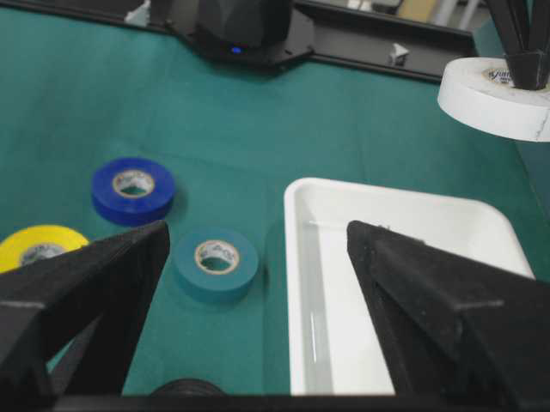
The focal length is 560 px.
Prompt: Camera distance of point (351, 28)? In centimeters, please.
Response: ~82.8 cm

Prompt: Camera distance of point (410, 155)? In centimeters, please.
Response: ~64.2 cm

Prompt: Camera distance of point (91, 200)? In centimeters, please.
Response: ~49.7 cm

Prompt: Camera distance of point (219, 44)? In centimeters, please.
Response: ~67.5 cm

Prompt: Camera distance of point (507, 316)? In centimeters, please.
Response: ~8.4 cm

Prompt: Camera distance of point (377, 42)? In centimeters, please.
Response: ~81.5 cm

